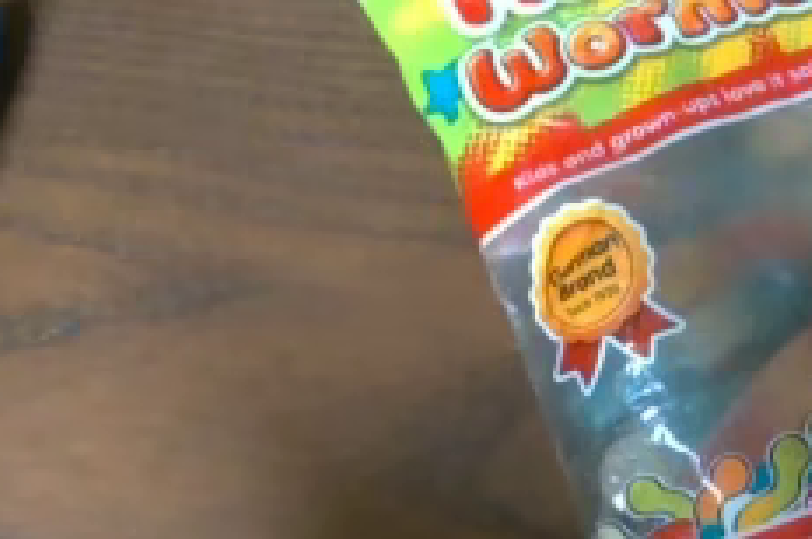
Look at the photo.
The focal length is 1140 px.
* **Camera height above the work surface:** 21cm
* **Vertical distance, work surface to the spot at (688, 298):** 3cm
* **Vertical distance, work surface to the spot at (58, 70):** 0cm
